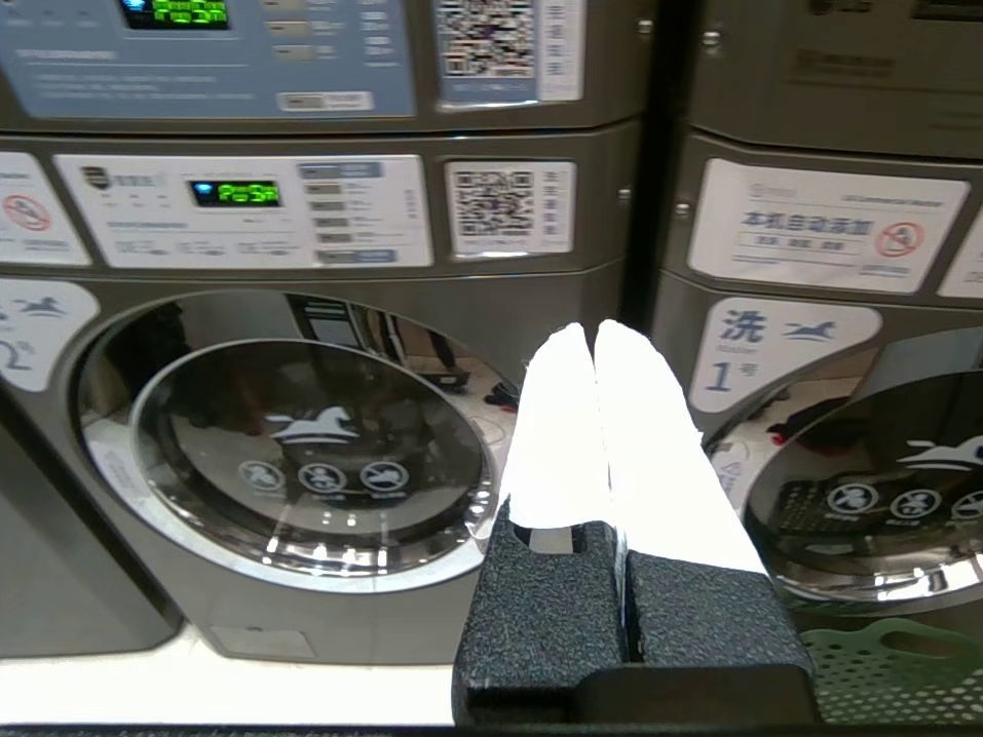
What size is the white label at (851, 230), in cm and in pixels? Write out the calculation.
Actual size: about 19.5 cm
Endpoints: (696, 216), (943, 239)
Apparent size = sqrt((943 - 696)^2 + (239 - 216)^2) = 248 px
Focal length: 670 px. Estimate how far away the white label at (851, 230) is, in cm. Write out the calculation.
Depth = focal length * actual size / apparent size = 670 * 19.5 / 248 = 52.7 cm
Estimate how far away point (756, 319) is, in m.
0.61
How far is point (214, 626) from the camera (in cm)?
109.7
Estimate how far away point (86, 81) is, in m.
0.47
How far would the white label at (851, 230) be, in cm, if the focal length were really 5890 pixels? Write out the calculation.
Depth = focal length * actual size / apparent size = 5890 * 19.5 / 248 = 463.1 cm
